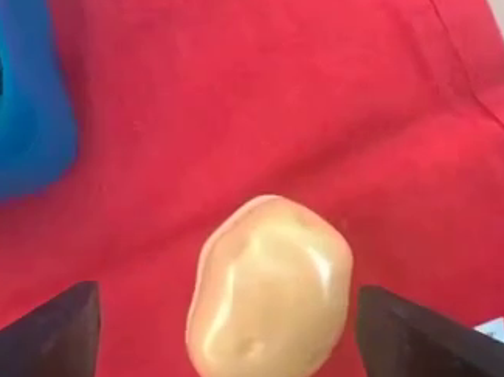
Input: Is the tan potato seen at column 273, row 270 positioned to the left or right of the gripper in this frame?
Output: It's right for the tan potato seen at column 273, row 270.
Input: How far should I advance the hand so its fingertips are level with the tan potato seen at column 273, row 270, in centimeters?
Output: 2.7cm or so.
